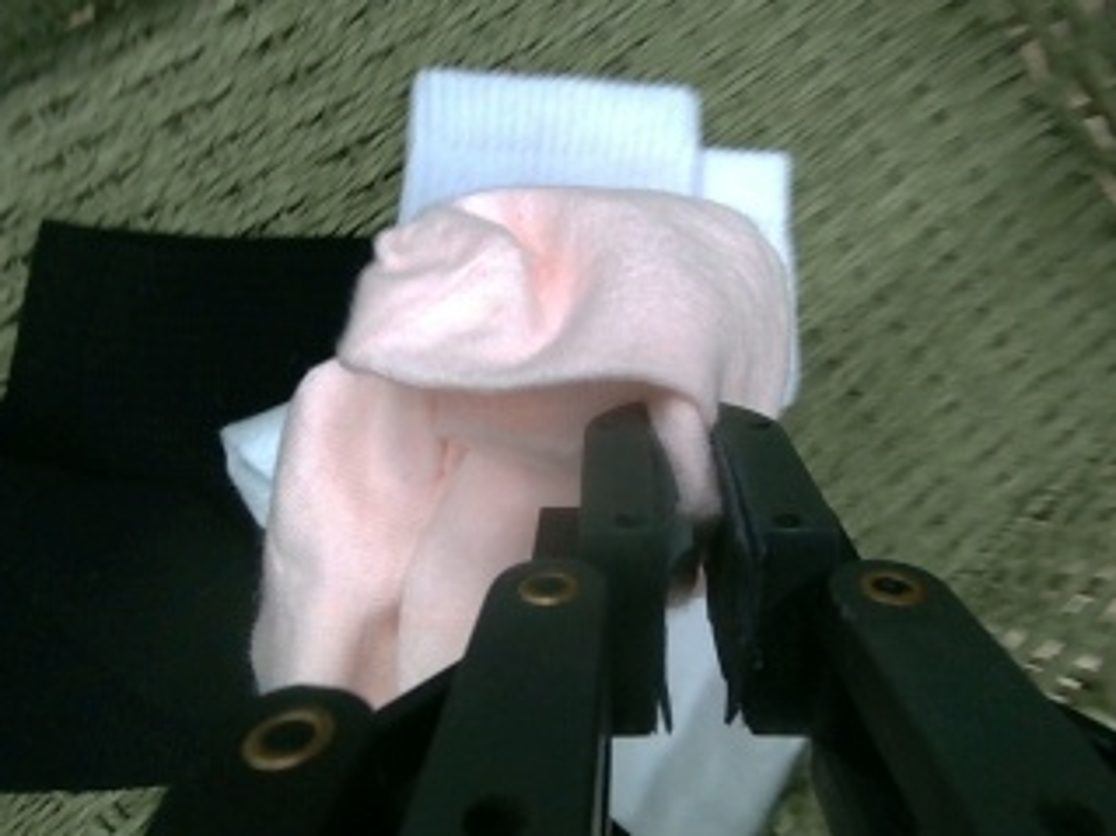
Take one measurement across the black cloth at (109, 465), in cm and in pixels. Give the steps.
Real size ~ 11.9 cm
Endpoints: (93, 790), (122, 234)
Size in the image = sqrt((122 - 93)**2 + (790 - 234)**2) = 557 px
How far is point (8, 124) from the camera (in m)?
0.167
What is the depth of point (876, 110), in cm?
22.3
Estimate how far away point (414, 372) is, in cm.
11.8
